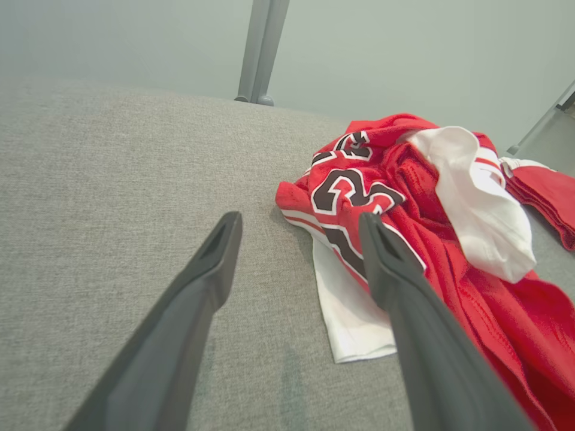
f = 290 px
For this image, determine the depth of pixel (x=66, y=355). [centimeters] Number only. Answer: 12.9
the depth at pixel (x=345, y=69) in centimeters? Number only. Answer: 64.8
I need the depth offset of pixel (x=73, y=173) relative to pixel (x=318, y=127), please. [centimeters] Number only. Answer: -14.8
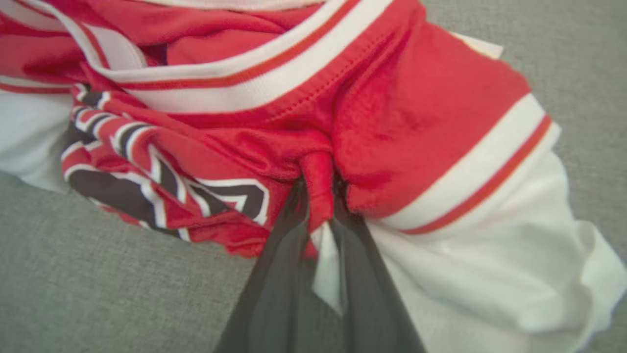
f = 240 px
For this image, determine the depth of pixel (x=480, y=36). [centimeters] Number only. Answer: 12.4
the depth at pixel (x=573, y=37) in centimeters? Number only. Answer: 12.5
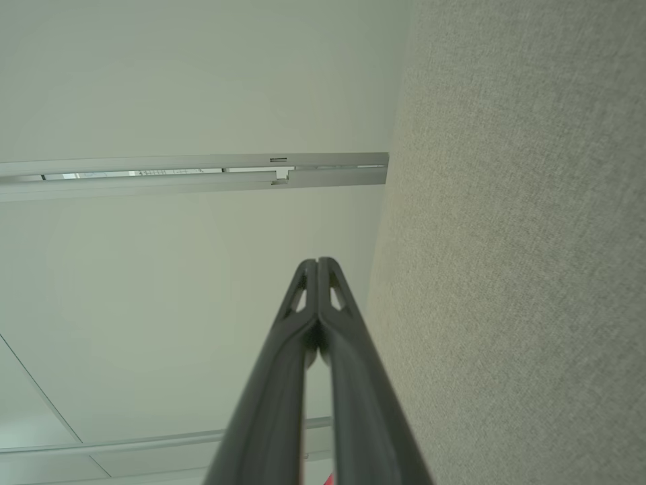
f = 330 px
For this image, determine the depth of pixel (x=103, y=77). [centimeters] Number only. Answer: 48.6
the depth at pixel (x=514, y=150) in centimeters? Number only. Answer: 20.1
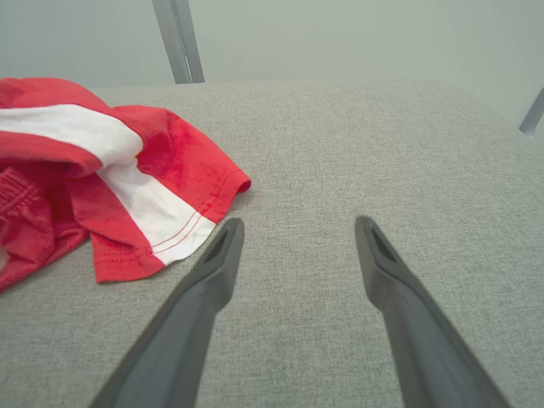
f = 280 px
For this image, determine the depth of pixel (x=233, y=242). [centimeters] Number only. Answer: 9.7
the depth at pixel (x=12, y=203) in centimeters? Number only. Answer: 16.1
